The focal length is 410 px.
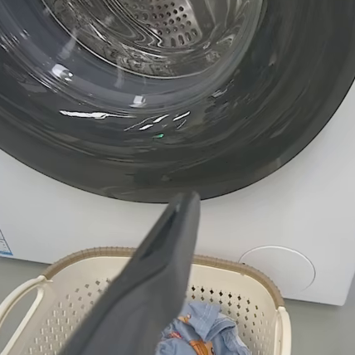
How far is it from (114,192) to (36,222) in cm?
17.8

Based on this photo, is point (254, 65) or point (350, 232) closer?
point (254, 65)

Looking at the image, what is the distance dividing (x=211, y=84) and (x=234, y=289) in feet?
0.82

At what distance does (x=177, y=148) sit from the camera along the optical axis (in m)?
0.42

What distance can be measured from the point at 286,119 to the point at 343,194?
5.53 inches

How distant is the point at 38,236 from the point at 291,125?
0.42m

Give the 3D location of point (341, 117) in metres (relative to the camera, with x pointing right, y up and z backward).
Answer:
(0.160, 0.058, -0.381)

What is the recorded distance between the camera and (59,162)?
0.48 metres

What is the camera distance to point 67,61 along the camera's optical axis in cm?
46.3

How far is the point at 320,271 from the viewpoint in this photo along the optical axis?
1.719 feet

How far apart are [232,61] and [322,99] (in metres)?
0.10

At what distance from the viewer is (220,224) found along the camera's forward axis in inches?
20.42

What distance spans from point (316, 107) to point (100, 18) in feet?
0.83

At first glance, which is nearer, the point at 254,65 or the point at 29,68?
the point at 254,65

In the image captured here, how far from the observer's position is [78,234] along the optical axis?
602 mm

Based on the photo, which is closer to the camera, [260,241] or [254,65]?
[254,65]

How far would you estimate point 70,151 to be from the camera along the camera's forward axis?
467 millimetres

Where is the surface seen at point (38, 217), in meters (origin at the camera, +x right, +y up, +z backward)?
(-0.179, -0.052, -0.603)

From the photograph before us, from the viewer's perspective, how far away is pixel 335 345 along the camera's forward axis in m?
0.54

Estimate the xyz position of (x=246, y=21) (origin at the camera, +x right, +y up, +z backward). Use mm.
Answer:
(62, 143, -366)

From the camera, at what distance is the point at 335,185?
0.43m
